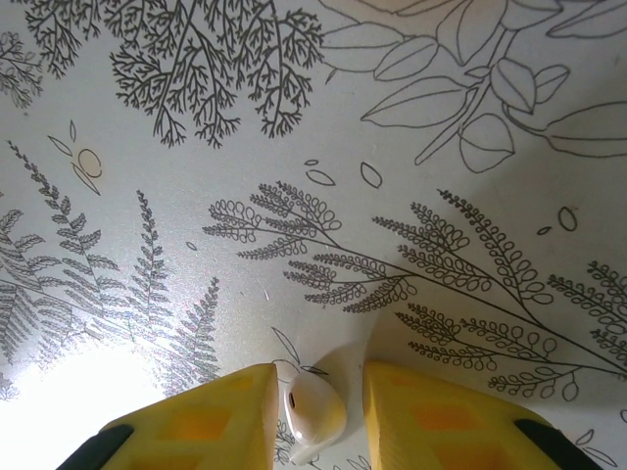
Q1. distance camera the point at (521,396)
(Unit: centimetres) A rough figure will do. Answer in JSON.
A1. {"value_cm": 8}

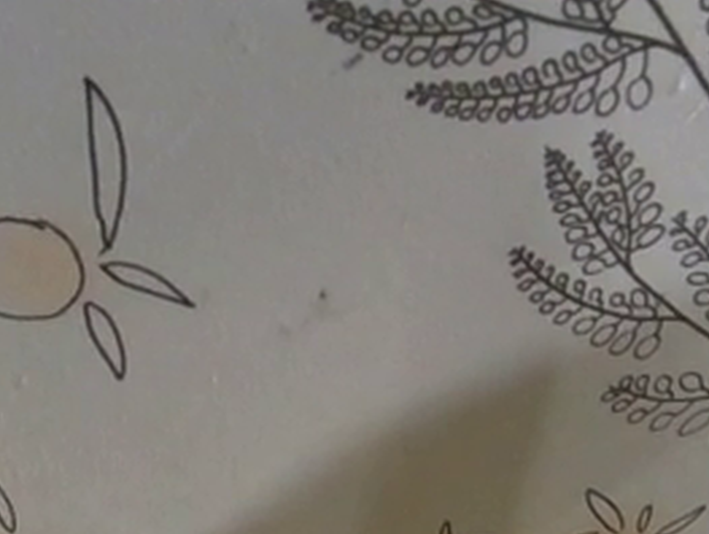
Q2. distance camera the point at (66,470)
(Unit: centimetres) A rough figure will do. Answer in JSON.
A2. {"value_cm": 8}

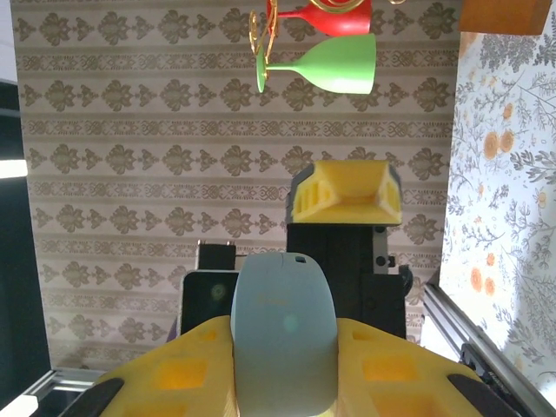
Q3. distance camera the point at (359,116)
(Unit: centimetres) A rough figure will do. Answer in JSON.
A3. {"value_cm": 72}

